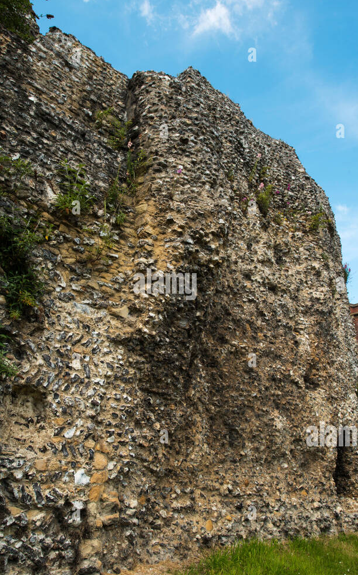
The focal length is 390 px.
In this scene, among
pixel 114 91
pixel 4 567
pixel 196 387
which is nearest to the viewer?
pixel 4 567

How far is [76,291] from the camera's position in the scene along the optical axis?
21.1 ft

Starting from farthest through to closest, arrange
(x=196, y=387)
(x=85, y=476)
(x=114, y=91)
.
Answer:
1. (x=114, y=91)
2. (x=196, y=387)
3. (x=85, y=476)

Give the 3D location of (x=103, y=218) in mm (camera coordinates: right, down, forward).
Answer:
(-1420, -1287, 7412)

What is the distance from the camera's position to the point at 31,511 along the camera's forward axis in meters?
4.56

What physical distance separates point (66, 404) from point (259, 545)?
15.4 ft

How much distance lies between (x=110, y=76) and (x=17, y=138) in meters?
4.38

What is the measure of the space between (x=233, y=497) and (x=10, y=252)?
6.11 metres

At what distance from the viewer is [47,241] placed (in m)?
6.38

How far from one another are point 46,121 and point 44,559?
694cm

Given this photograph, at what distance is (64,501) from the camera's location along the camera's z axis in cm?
486

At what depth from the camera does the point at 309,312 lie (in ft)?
38.1

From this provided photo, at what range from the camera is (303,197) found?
13.5m

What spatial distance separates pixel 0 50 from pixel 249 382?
8.22 m

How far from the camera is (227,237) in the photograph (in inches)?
339

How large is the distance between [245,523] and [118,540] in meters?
3.21

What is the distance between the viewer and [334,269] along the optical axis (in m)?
13.7

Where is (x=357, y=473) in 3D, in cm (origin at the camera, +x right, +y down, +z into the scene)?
(527, 548, 1147)

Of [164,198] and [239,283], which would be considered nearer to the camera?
[164,198]

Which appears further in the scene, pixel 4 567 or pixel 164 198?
pixel 164 198

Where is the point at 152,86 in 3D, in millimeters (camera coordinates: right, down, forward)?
(-622, -4688, 9487)

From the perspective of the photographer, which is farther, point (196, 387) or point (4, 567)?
point (196, 387)

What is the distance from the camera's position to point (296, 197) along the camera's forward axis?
43.7 ft
